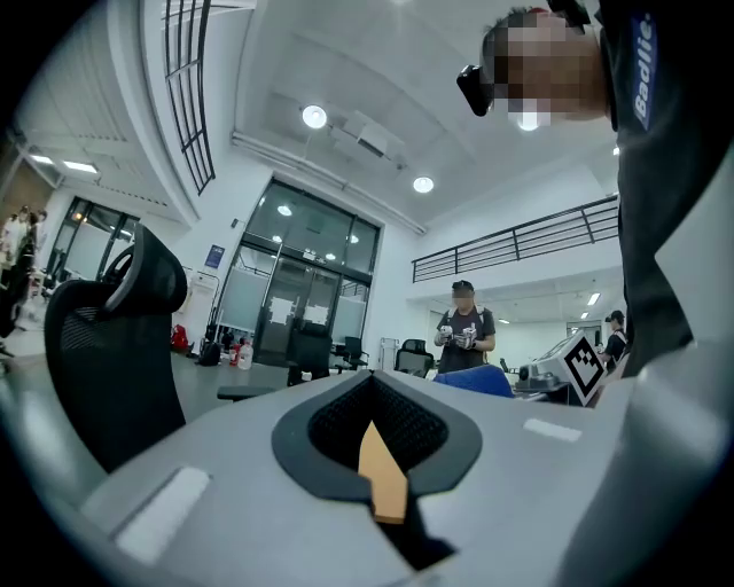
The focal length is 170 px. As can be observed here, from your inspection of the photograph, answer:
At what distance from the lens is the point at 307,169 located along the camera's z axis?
11.974 feet

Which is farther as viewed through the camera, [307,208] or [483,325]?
[307,208]

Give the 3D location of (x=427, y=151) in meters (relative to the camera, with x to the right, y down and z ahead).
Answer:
(1.396, -3.277, 3.432)

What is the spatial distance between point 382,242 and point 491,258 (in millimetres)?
2887

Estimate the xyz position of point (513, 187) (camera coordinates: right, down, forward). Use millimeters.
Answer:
(3388, -2359, 3028)

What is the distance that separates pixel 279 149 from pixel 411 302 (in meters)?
5.344

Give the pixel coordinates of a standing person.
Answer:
(463, 337)

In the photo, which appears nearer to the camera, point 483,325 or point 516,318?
point 483,325

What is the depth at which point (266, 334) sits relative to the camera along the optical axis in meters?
3.289

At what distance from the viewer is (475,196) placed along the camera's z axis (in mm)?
3866

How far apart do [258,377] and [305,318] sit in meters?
1.655

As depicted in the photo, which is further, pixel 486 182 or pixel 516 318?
pixel 516 318

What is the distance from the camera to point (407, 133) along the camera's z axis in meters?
3.119

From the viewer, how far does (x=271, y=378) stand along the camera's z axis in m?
2.519

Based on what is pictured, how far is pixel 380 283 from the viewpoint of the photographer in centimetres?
468.8

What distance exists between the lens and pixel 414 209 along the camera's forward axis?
209.27 inches

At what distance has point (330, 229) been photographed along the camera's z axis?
4536 millimetres

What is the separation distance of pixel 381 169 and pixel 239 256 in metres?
3.926
